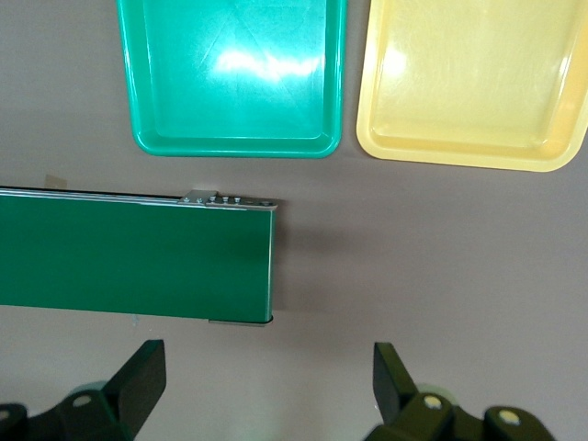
depth at the point at (572, 189): 45.6 centimeters
the point at (166, 188) depth from viewpoint: 47.5 centimeters
the point at (442, 308) distance from lens: 51.7 centimeters
